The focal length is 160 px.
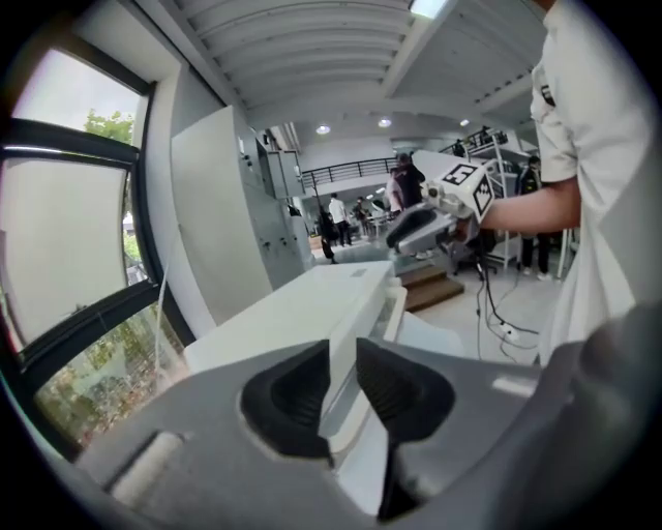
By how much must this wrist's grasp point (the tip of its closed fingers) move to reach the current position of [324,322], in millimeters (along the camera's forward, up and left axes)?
(93, -26, 28)

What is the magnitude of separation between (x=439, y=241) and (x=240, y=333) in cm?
33.6

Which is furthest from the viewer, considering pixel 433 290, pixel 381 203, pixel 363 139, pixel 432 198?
pixel 363 139

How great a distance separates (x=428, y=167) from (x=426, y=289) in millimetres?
6737

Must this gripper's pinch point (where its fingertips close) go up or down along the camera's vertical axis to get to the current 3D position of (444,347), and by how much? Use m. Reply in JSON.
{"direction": "down", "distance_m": 0.187}

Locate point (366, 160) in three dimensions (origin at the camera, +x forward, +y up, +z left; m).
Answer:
(5.921, 4.389, -1.153)

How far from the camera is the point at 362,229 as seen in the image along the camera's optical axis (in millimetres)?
5633

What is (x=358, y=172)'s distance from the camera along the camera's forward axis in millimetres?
6161

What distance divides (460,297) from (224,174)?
7.487 feet

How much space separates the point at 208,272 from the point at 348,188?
6.624 meters

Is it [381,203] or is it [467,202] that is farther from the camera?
[381,203]

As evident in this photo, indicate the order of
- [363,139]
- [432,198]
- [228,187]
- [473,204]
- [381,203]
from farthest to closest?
[363,139] → [381,203] → [228,187] → [432,198] → [473,204]

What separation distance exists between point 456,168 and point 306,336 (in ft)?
1.152

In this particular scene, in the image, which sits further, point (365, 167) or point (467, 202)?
point (365, 167)

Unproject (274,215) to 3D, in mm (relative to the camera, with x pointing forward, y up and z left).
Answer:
(965, 318, 428)

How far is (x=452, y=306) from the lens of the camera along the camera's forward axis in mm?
1441

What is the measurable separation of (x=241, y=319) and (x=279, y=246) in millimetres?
747

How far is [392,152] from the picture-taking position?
19.452 ft

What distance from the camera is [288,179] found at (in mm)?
1124

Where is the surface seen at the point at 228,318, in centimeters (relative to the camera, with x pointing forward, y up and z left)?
(70.1, -28.8, 58.8)

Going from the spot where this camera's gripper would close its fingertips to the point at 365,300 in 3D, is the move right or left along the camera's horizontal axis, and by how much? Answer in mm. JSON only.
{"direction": "right", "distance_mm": 32}

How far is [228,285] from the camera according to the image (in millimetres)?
663

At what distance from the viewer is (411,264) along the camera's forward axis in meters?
2.218

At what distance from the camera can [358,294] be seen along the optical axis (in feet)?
0.848

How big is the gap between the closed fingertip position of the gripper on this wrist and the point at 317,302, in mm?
161

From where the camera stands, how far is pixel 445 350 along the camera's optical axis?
1.178 feet

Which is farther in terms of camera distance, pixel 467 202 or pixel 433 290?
pixel 433 290
